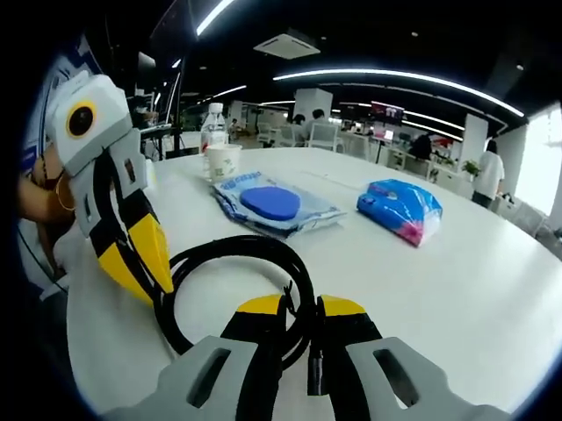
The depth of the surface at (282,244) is 15.9 cm.
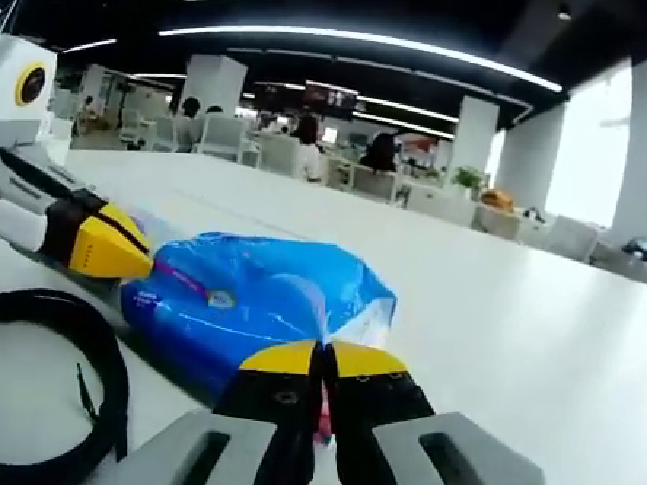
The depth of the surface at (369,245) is 47.9 cm.
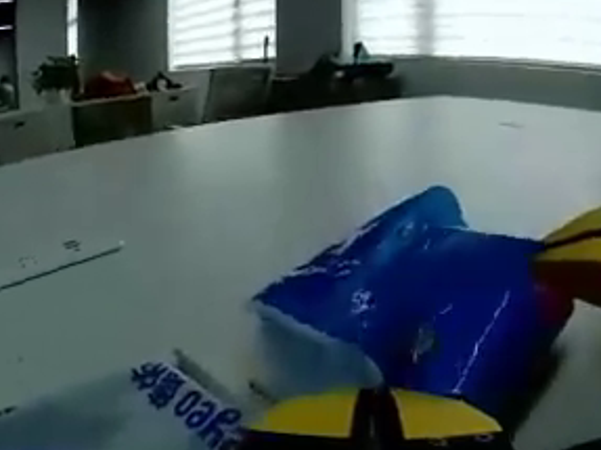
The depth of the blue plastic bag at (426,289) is 15.9 cm.
